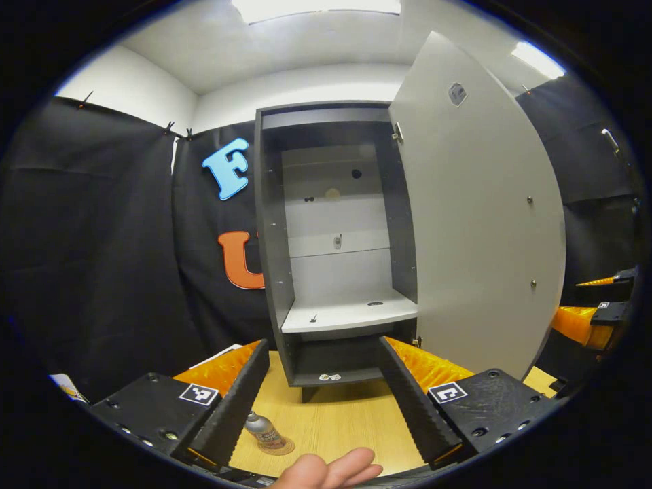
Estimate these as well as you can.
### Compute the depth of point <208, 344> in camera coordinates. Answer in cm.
The camera is 90.0 cm from point <208, 344>.

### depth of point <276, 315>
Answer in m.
The camera is 0.453 m from point <276, 315>.

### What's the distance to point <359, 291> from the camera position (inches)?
Looks like 29.6 in.

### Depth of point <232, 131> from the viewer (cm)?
Its depth is about 99.5 cm.

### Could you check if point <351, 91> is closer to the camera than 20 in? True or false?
false

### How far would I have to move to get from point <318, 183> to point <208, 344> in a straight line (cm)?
Looks like 103.4 cm.

